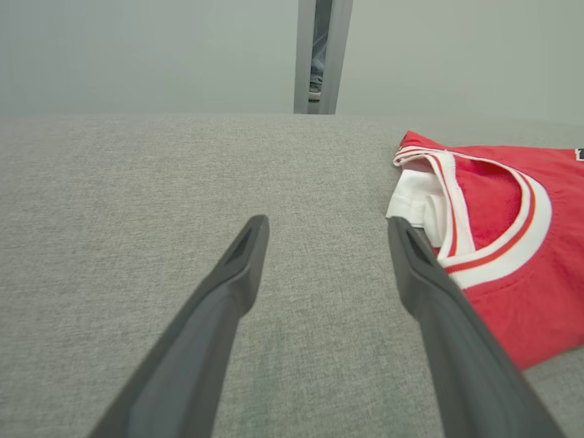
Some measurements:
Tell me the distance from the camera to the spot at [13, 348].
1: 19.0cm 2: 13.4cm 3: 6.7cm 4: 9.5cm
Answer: 2
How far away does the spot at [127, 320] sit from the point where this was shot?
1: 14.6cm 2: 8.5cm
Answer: 1
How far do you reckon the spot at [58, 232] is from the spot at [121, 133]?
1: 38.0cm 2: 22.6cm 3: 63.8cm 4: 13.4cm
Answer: 4
